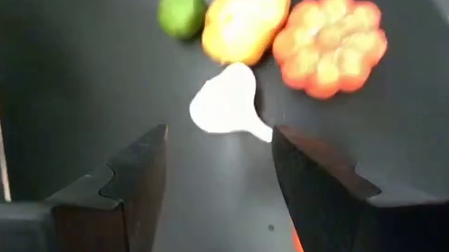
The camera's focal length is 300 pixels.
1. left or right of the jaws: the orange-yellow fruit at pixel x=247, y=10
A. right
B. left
A
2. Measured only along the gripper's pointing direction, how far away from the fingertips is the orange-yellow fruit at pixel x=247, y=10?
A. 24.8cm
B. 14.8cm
B
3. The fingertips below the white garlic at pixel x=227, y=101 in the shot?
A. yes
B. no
A
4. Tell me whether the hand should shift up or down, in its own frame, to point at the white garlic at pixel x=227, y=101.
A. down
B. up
A
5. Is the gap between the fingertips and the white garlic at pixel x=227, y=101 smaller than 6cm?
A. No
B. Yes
A
